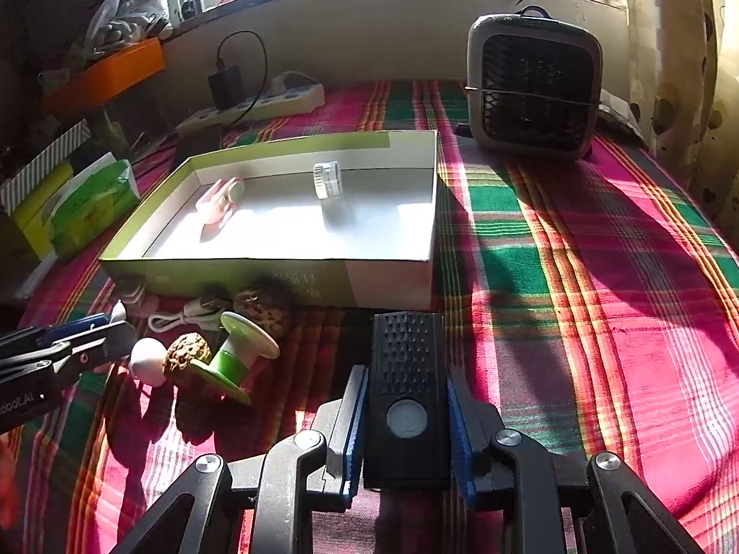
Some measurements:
Input: How wide does the round button at <406, 415> measure (millimeters)?
Output: Roughly 13 mm.
Input: Work out how far the plaid cloth is from the camera's viewpoint. Give it in millimeters.
Output: About 160 mm from the camera.
Input: I'd like to know the distance between the grey desk fan at <535, 73> and the plaid cloth at <601, 313>. Give it in millimeters.
Output: Straight line: 196 mm.
